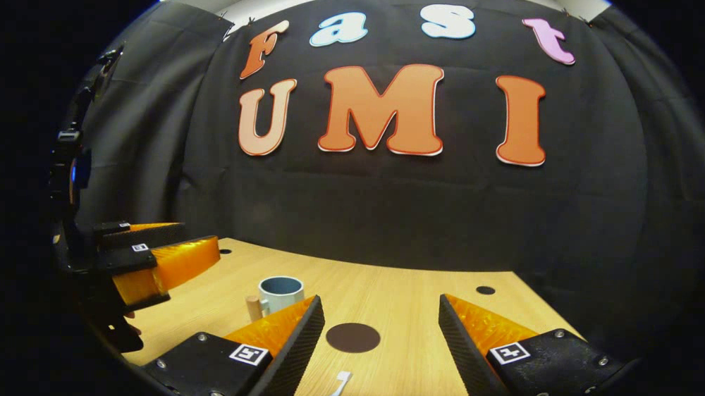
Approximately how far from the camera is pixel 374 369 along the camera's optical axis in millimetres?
192

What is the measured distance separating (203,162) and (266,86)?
0.47 m

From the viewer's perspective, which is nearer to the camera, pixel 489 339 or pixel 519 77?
pixel 489 339

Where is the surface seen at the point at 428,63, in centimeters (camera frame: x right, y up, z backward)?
(20.6, 44.5, -51.4)

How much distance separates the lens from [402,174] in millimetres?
587

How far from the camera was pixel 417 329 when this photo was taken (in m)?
0.29

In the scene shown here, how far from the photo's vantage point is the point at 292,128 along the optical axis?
69.5 cm

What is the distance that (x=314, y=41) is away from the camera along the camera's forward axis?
0.64m

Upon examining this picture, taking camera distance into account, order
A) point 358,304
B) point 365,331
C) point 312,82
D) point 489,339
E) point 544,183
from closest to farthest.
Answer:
point 489,339 → point 365,331 → point 358,304 → point 544,183 → point 312,82

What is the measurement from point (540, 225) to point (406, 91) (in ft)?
1.88

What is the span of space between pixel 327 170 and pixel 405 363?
585 mm

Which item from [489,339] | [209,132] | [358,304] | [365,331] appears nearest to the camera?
[489,339]

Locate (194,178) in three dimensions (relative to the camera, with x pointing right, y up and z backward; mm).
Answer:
(-625, 87, -716)

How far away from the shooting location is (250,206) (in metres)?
0.80

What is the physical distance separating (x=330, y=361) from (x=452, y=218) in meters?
0.49

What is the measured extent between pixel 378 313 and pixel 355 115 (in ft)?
1.85

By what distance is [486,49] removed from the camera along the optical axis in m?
0.44

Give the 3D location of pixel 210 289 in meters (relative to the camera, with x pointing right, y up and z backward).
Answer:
(-0.299, -0.208, -0.356)

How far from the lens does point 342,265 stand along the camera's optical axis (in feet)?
2.03

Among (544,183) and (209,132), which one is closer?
(544,183)

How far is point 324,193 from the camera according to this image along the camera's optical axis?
679 millimetres

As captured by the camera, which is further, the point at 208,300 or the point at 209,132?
the point at 209,132

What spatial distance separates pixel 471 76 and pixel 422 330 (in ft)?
2.27
